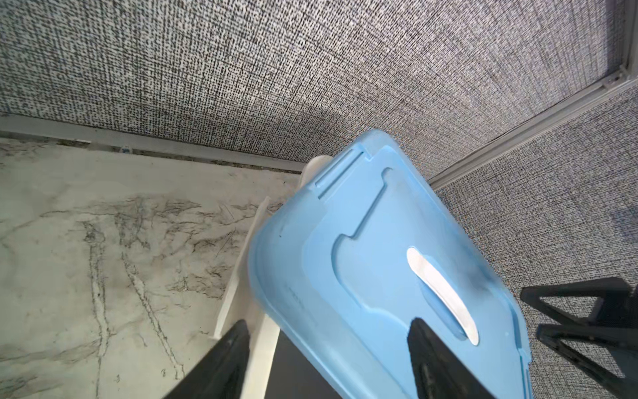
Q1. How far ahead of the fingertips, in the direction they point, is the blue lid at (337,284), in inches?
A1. around 2.0 inches

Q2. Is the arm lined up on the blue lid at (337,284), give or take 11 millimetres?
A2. nope

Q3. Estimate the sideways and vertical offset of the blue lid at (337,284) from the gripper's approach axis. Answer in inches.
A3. 0.3 inches right; 1.0 inches down

